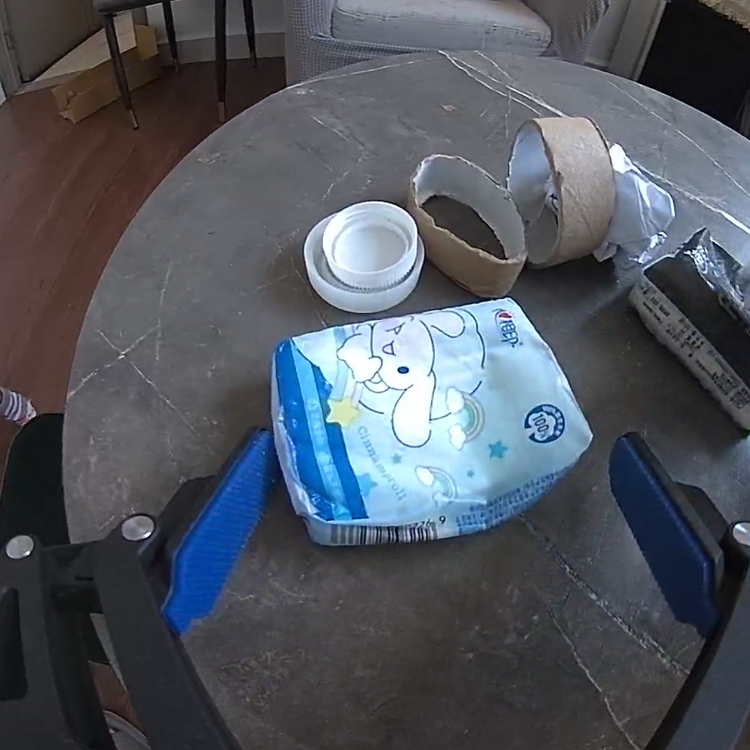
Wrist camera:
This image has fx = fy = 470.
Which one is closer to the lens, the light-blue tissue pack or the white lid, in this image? The light-blue tissue pack, it seems.
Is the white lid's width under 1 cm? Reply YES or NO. NO
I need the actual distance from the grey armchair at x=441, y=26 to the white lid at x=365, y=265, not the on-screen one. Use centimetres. Straight line: 89.7 cm.
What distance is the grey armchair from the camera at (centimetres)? It's about 83.7 cm away.
